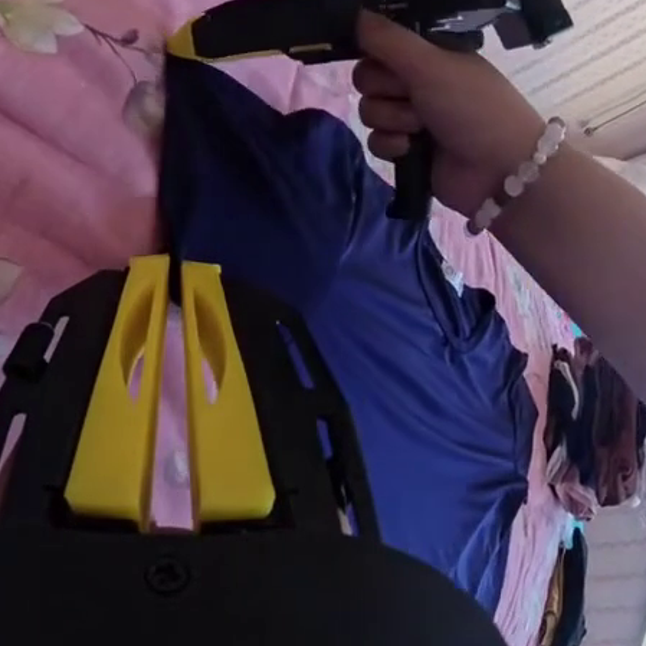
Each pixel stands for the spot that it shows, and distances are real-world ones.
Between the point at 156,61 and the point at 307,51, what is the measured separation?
106mm

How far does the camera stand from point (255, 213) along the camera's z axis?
24.5 cm

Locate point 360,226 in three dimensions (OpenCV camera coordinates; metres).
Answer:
(0.034, -0.080, 0.343)

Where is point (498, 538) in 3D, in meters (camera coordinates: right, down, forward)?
(0.250, 0.284, 0.497)

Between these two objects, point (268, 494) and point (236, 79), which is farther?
point (236, 79)

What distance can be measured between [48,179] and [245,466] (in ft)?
0.536

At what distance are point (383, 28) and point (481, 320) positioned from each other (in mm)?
447

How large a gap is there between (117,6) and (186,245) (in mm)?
179

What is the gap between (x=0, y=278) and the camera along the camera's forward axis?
0.127m

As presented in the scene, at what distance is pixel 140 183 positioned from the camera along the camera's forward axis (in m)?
0.187

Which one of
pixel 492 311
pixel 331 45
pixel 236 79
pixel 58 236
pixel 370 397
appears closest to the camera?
pixel 58 236

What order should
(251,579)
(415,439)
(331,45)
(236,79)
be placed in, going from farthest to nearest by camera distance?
(415,439) > (236,79) > (331,45) > (251,579)

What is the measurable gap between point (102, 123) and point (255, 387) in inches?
7.06

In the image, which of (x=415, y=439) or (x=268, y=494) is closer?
(x=268, y=494)

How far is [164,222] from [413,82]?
0.147 metres

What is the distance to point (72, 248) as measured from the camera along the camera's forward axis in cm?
15.5

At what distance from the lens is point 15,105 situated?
0.445 feet

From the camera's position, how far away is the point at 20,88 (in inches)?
5.43

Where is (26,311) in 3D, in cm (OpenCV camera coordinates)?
(-11.9, -0.1, 13.5)

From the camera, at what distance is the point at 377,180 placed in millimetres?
391

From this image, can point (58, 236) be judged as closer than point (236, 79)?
Yes

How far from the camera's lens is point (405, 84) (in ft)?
0.598

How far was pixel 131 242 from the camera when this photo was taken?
178mm
